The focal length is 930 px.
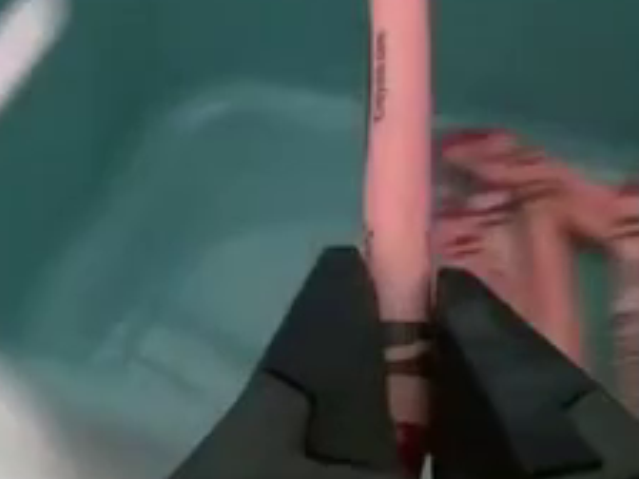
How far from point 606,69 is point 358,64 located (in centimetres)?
7.1

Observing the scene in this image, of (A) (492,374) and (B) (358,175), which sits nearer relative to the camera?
(A) (492,374)

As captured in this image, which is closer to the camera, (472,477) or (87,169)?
(472,477)

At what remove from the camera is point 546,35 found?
0.25 metres

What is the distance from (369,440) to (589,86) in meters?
0.21

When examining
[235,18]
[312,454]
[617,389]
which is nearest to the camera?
[312,454]

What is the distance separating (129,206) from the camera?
26.0cm

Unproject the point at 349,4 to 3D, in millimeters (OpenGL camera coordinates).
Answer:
(9, 68, -261)

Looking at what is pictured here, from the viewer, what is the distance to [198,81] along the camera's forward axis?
0.928 ft

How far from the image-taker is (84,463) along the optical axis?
0.729ft

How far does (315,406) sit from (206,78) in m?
0.22

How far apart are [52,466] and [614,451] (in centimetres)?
18.1

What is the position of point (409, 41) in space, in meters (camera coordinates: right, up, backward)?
(0.011, 0.025, -0.116)

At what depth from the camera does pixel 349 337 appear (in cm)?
8.5

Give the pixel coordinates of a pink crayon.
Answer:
(389, 126)

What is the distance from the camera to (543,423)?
0.07 metres

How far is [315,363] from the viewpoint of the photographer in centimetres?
7.9

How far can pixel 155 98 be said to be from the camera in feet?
0.92
